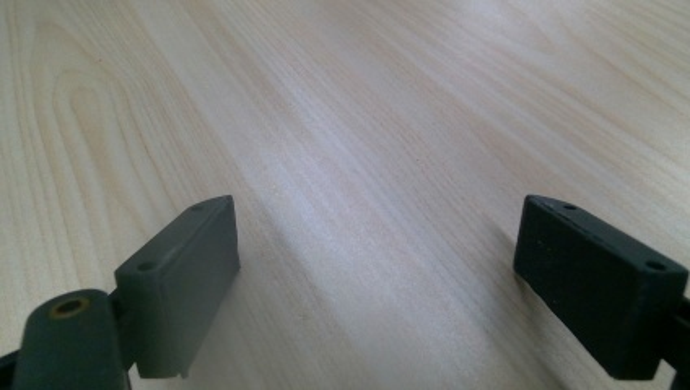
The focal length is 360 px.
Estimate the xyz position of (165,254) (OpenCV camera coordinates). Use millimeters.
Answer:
(-32, 11, 63)

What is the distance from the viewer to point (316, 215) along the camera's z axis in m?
0.112

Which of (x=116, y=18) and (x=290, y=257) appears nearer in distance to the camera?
(x=290, y=257)

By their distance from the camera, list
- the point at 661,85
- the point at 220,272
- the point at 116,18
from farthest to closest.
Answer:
the point at 116,18 → the point at 661,85 → the point at 220,272

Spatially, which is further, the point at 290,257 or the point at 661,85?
the point at 661,85

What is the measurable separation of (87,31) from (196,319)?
155 millimetres

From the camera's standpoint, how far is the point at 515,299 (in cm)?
9.9

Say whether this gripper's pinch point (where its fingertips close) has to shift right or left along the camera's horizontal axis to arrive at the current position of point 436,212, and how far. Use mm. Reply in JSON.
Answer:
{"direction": "right", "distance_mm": 21}

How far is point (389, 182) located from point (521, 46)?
0.294 ft

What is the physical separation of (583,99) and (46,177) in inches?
7.71

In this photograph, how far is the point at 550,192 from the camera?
0.115 metres

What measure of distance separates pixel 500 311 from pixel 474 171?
4.6 centimetres

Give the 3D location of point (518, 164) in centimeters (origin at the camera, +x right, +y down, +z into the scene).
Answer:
(6.0, -1.0, 12.1)

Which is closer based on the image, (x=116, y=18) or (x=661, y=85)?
(x=661, y=85)

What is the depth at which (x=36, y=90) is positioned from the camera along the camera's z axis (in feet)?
0.456

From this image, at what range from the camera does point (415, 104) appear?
134mm

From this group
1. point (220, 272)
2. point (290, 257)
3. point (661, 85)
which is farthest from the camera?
point (661, 85)

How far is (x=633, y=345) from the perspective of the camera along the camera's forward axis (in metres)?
0.061

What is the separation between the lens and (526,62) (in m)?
0.144

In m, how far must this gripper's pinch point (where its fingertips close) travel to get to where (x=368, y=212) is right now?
0.002

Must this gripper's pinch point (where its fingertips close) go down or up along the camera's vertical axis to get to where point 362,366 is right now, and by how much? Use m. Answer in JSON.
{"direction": "down", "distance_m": 0.038}

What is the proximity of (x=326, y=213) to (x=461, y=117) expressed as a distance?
0.205 ft

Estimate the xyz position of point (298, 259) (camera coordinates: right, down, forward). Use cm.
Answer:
(-1.4, 1.9, 10.5)

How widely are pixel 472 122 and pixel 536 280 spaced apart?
0.063 meters

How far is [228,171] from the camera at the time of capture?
0.120 m

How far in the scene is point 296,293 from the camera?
0.101m

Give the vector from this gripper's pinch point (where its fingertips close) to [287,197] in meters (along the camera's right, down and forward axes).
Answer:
(-0.027, -0.006, 0.003)
